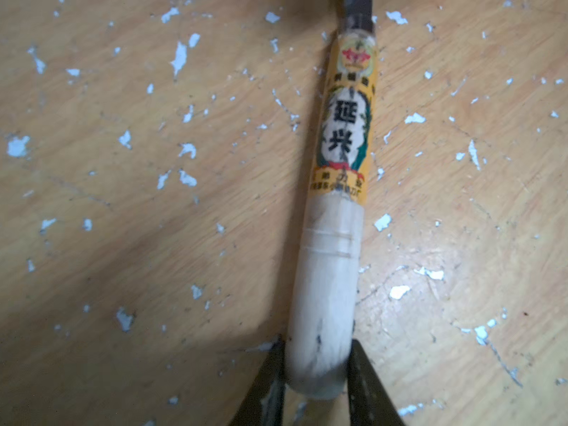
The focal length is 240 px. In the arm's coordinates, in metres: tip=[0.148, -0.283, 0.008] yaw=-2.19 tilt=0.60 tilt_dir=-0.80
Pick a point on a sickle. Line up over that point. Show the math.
Sickle: at (343, 147)
Where the gripper would land: (312, 351)
Offset right in the image ≈ 0.010 m
Offset up in the image ≈ 0.074 m
Image right, in the arm's axes = (cos(yaw), sin(yaw)) = (cos(-2.19), sin(-2.19)) = (-0.580, -0.814)
Image up, in the arm's axes = (-sin(yaw), cos(yaw)) = (0.814, -0.580)
Move = offset right · image right + offset up · image up = 0.010 · (-0.580, -0.814) + 0.074 · (0.814, -0.580) = (0.054, -0.051) m
Goal = tip + move = (0.148, -0.283) + (0.054, -0.051) = (0.202, -0.334) m
Length of the move = √(0.054² + (-0.051)²) = 0.074 m
Lined up before the move (within 0.02 m)? 0.074 ≥ 0.02, so no
